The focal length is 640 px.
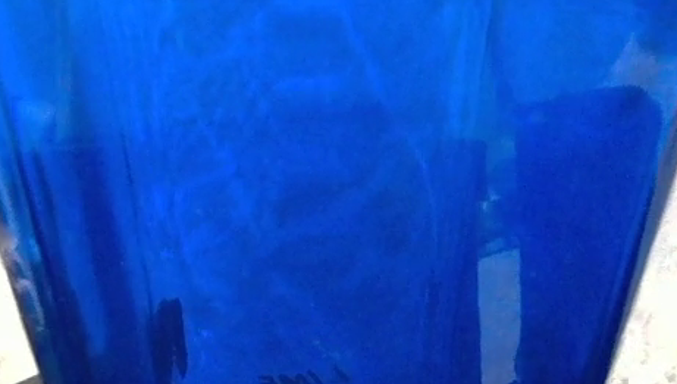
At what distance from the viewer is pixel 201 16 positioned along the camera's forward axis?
0.178 feet

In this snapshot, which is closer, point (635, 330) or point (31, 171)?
point (31, 171)

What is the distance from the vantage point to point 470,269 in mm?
63

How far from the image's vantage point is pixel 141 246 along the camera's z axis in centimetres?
6.1

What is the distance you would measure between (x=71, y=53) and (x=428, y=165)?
32 mm

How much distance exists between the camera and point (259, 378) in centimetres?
6.7

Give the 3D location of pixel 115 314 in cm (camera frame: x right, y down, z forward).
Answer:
(-2.2, 1.2, 6.3)

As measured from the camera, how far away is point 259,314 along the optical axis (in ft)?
0.21

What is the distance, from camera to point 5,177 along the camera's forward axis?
58mm

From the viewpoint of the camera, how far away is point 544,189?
6.0 centimetres

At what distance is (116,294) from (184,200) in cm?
1.2

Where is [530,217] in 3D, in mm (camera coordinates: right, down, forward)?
(19, 2, 61)

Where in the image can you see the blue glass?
[329, 186]

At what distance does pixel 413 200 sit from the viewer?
60 millimetres

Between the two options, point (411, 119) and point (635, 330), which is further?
point (635, 330)
